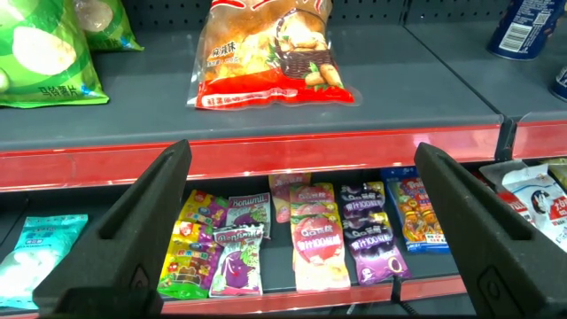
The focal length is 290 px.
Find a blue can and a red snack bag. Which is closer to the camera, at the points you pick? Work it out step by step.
Blue can: pixel (528, 22), depth: about 39.6 cm
Red snack bag: pixel (264, 62), depth: about 31.2 cm
Comparison: 31.2 < 39.6
Answer: red snack bag
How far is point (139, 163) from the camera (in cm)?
29.2
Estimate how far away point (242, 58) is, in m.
0.313
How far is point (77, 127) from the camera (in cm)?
30.3
